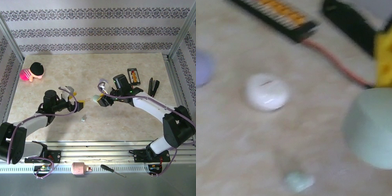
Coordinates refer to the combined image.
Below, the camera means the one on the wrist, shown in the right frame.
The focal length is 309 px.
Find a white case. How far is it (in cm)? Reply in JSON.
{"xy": [268, 92], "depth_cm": 33.2}
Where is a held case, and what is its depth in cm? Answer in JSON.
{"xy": [391, 129], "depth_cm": 13.5}
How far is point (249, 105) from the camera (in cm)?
33.8
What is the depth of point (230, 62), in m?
0.383
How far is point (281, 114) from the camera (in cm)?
34.4
